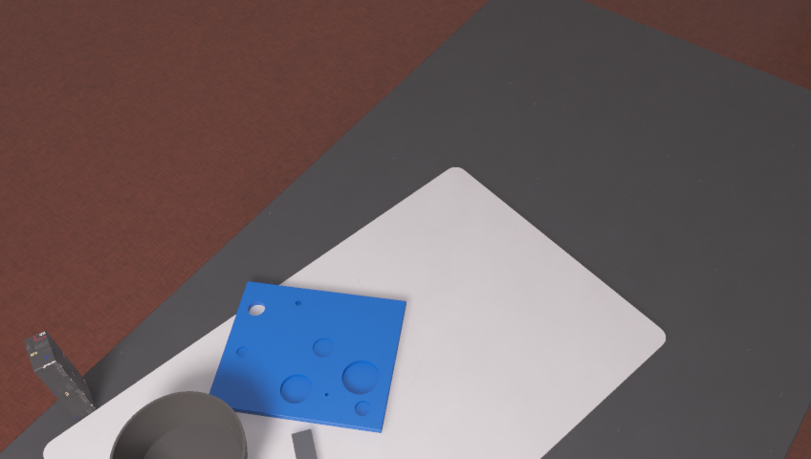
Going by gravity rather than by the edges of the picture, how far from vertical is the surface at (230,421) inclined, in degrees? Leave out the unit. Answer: 10
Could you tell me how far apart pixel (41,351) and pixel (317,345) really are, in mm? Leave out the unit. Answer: 304
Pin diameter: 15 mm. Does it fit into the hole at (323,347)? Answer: yes
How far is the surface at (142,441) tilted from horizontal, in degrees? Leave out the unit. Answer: 77
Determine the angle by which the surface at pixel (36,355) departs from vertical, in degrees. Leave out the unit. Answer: 90
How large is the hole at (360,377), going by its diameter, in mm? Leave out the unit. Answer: 44
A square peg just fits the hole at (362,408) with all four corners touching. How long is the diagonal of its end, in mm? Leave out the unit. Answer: 19
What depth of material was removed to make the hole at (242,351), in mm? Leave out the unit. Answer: 3
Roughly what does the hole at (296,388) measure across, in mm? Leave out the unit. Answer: 37
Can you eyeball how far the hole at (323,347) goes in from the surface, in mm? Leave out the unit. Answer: 4
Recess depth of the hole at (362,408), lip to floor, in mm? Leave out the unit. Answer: 4
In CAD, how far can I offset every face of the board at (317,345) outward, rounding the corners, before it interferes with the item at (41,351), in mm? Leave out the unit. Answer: 130
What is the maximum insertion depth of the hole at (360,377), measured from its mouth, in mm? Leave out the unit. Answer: 7
